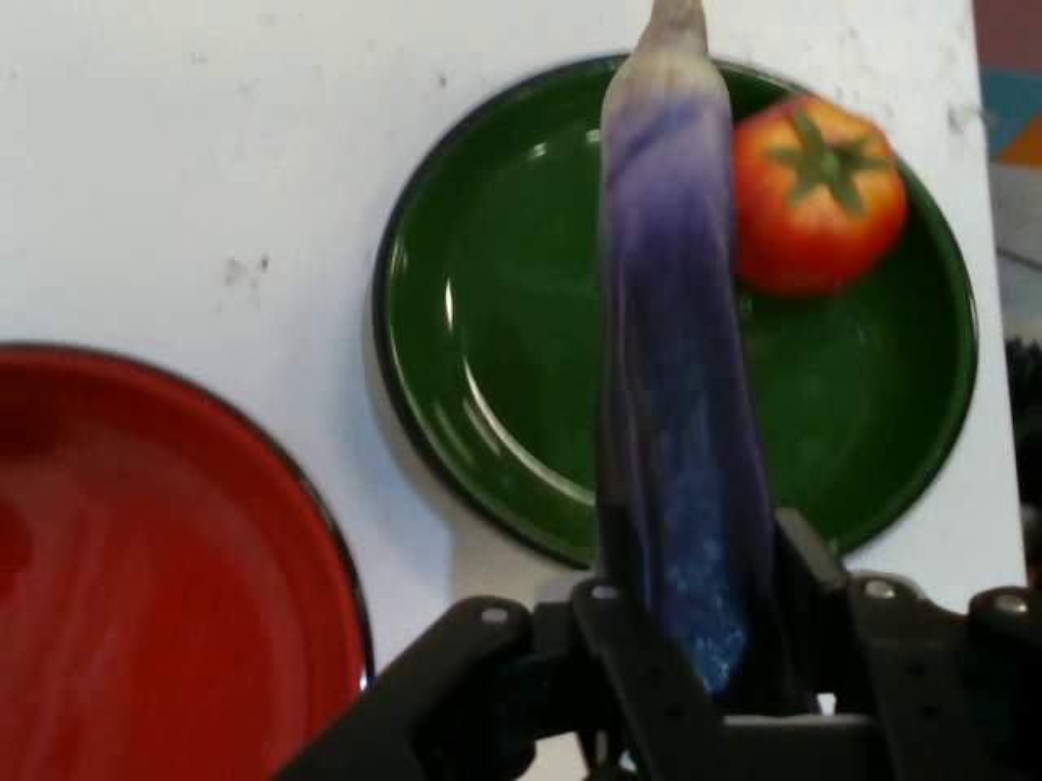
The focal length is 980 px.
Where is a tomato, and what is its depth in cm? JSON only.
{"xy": [823, 194], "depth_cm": 35.4}
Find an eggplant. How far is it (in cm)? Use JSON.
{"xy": [676, 376], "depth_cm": 17.0}
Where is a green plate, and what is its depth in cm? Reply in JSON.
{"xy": [489, 358], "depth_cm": 38.3}
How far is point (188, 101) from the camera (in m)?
0.421
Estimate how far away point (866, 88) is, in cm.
44.5
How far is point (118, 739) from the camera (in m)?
0.328
